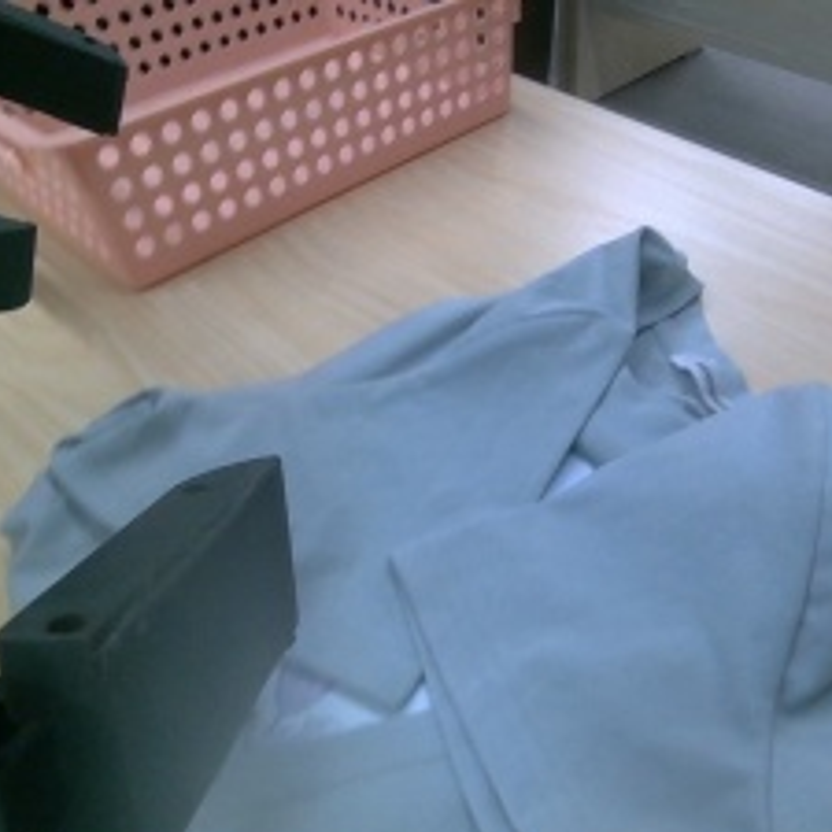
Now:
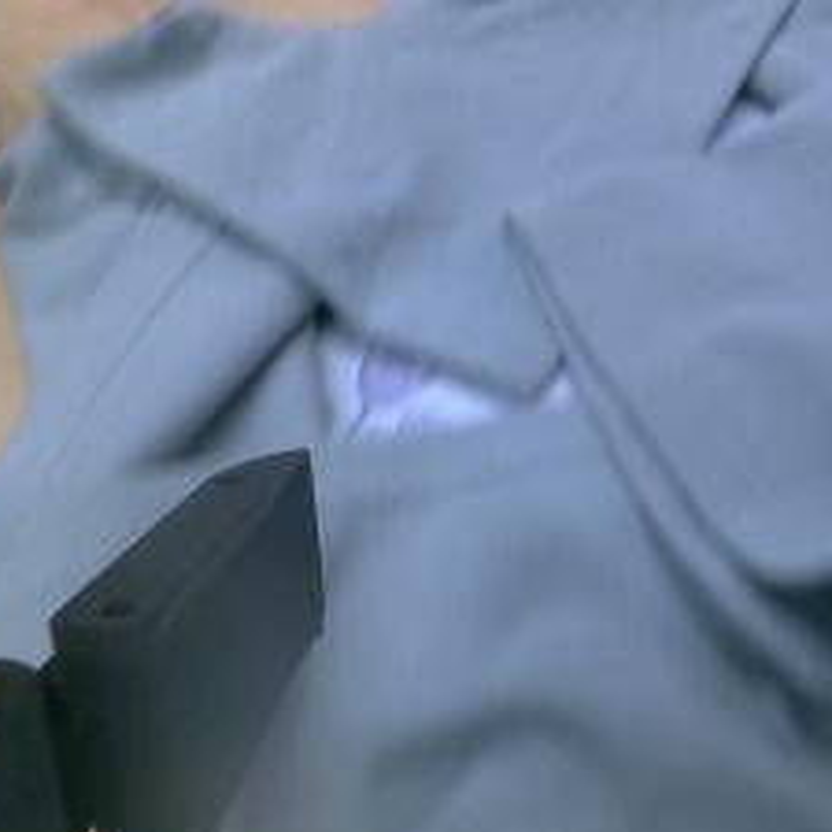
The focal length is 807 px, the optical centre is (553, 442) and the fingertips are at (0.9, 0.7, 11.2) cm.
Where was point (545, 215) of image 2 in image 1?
[417, 557]
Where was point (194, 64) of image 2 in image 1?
[168, 441]
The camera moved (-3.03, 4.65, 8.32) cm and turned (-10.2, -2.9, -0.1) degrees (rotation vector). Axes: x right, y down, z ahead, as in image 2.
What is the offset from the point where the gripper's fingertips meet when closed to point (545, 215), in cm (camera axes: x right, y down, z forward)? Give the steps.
Match in image 1: (417, 557)
Lens distortion: small
With the camera's turn undone = (417, 557) rotated by (10.2, 2.9, 0.1) degrees = (460, 412)
Parallax in y = 412 - 215 = 197 px
Pixels from centre = 412 - 442 = -30 px
Depth = (focal length * move down - pixels from centre * move ahead) / parallax = (807 * 4.65 - (-30) * 8.32) / 197 = (3752.55 - (-249.6)) / 197 = 4002.15 / 197 = 20.3 cm
Right of the camera = (x - centre x) * depth / focal length = (545 - 553) * 20.3 / 807 = -0.2 cm
Down from the camera = (y - centre y) * depth / focal length = (215 - 442) * 20.3 / 807 = -5.7 cm
From the fingertips = (right, down, depth) - fingertips = (-0.2, -5.7, 20.3) - (0.9, 0.7, 11.2) = (-1.1, -6.4, 9.1) cm
Would closing now pinch that exact spot? no
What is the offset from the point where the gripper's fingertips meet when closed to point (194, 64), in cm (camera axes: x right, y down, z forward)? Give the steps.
Match in image 1: (168, 441)
Lens distortion: small
With the camera's turn undone = (168, 441) rotated by (10.2, 2.9, 0.1) degrees = (211, 297)
Parallax in y = 297 - 64 = 233 px
Pixels from centre = 297 - 442 = -145 px
Depth = (focal length * move down - pixels from centre * move ahead) / parallax = (807 * 4.65 - (-145) * 8.32) / 233 = (3752.55 - (-1206.4)) / 233 = 4958.95 / 233 = 21.3 cm
Right of the camera: about -9.6 cm
Down from the camera: about -10.1 cm
From the fingertips = (right, down, depth) - fingertips = (-9.6, -10.1, 21.3) - (0.9, 0.7, 11.2) = (-10.5, -10.8, 10.1) cm
Would closing now pinch that exact spot? no
